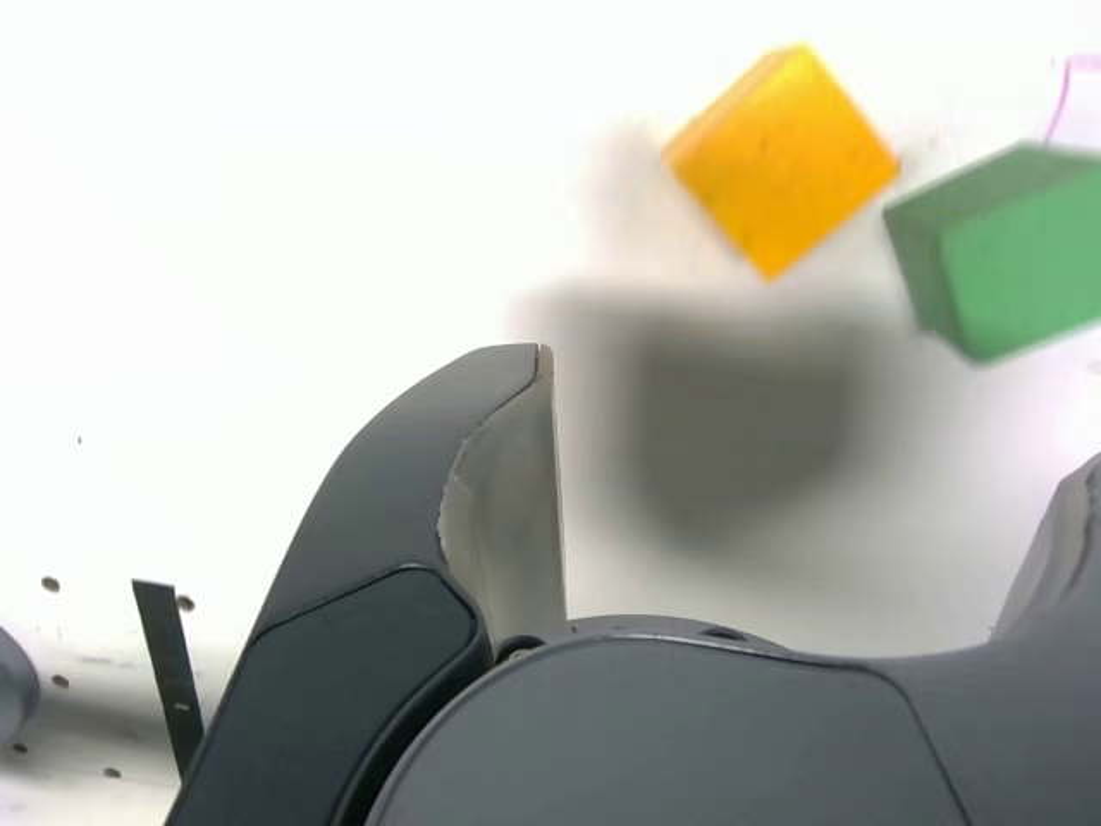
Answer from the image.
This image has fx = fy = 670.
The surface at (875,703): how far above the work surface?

approx. 177 mm

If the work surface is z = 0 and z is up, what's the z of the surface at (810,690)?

approx. 176 mm

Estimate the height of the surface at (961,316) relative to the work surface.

approx. 39 mm

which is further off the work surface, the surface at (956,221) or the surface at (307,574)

the surface at (307,574)

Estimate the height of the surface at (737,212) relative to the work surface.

approx. 39 mm

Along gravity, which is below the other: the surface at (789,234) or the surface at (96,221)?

the surface at (96,221)

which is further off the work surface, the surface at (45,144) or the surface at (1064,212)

the surface at (1064,212)

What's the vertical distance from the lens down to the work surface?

approx. 216 mm

